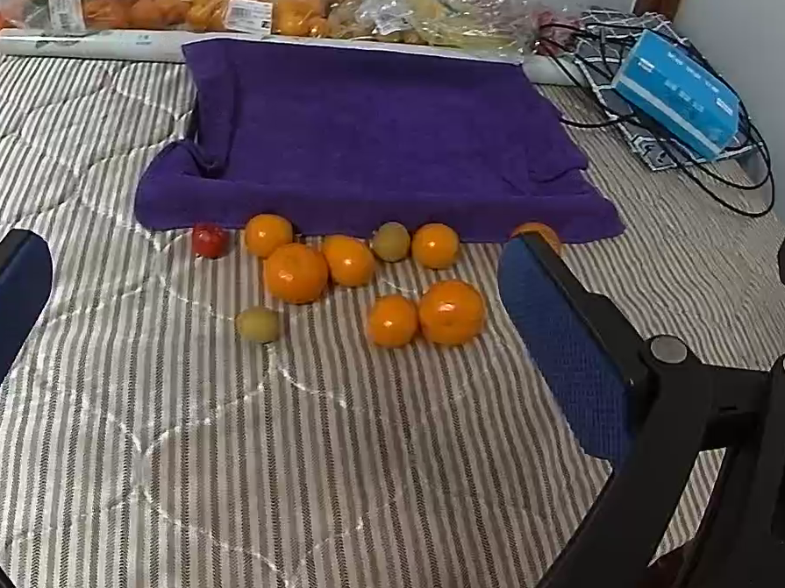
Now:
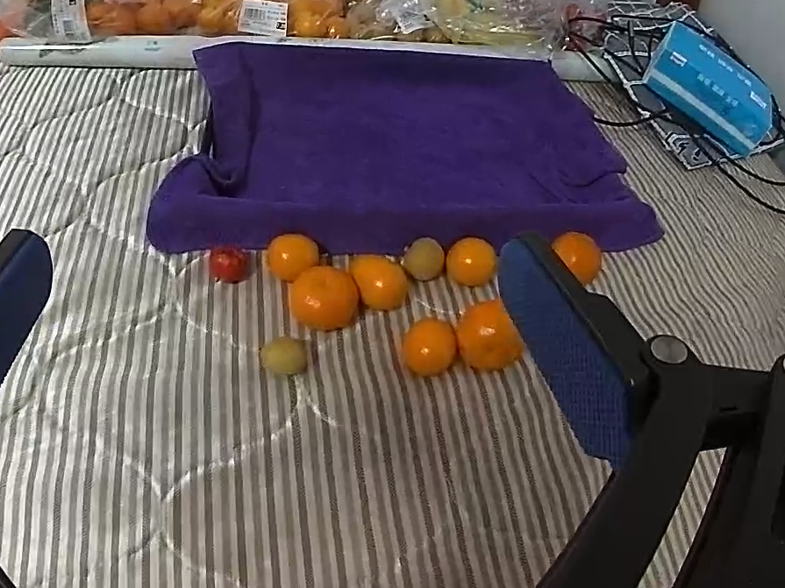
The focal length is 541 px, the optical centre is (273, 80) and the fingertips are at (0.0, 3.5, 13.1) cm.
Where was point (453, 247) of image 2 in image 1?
[418, 231]
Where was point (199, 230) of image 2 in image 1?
[183, 210]
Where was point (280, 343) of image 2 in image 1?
[254, 313]
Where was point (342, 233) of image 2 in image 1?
[317, 217]
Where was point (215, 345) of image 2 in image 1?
[195, 314]
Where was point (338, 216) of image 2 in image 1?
[315, 202]
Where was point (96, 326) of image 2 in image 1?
[84, 294]
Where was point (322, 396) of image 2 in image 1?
[292, 363]
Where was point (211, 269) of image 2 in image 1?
[193, 245]
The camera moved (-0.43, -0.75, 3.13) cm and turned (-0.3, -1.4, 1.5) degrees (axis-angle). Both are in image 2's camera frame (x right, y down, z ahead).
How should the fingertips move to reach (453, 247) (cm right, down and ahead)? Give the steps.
In image 1: (418, 231)
Lens distortion: too large to triangulate
Depth ~ 33.4 cm
Right of the camera ~ 12.0 cm
Down from the camera ~ 11.2 cm
From the fingertips = (right, down, depth) - fingertips = (12.0, 11.2, 33.4) - (0.0, 3.5, 13.1) = (12.0, 7.7, 20.3) cm
Between the fingers? no
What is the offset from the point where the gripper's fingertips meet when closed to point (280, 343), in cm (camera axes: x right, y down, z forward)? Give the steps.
In image 1: (254, 313)
Lens distortion: too large to triangulate
Depth ~ 27.9 cm
Right of the camera ~ 0.4 cm
Down from the camera ~ 14.8 cm
From the fingertips = (right, down, depth) - fingertips = (0.4, 14.8, 27.9) - (0.0, 3.5, 13.1) = (0.4, 11.3, 14.8) cm
Between the fingers? no
